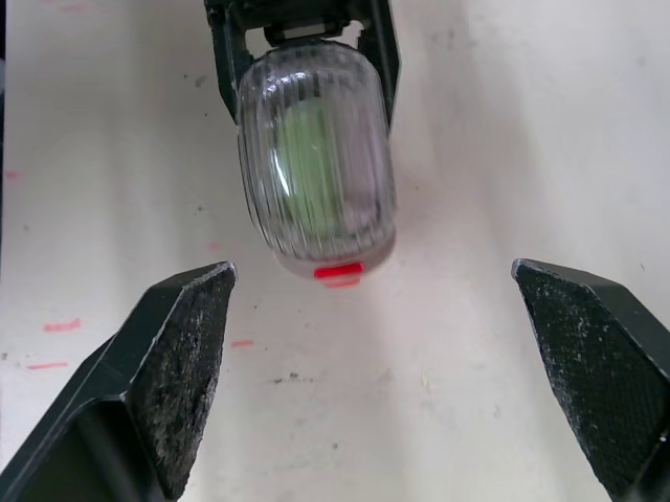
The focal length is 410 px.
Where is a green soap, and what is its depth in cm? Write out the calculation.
Pixel: (308, 180)
Edges: (297, 104), (316, 235)
Apparent size = √((316 - 297)² + (235 - 104)²) = 132 px
Physical size ≈ 3.9 cm
Distance = focal length · physical size / apparent size = 410 · 3.9 / 132 = 12.1 cm
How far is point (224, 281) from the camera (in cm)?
9.7
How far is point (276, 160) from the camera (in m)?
0.120
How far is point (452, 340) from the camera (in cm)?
19.8
